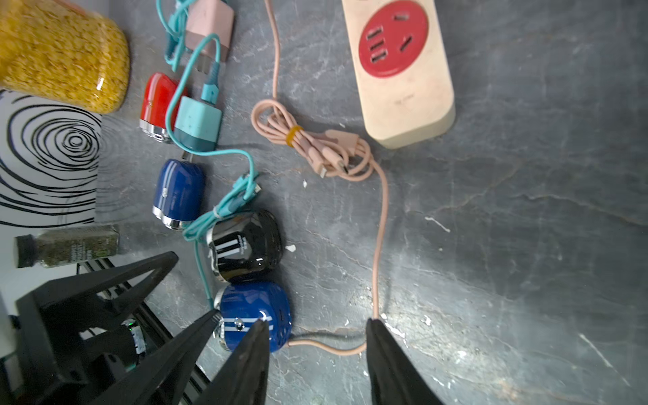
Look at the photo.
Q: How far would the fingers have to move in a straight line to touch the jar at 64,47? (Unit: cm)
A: It's 44.8 centimetres.
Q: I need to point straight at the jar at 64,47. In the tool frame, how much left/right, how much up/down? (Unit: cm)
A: Move the gripper 32.9 centimetres left and 12.4 centimetres up.
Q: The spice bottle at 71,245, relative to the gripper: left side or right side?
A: It's left for the spice bottle at 71,245.
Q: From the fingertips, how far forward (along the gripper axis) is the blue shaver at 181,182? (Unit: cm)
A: Estimated 16.0 centimetres.
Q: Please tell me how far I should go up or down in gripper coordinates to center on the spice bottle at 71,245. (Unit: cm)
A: Move 12.0 centimetres down.
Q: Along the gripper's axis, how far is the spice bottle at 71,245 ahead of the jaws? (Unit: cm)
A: 21.2 centimetres forward.
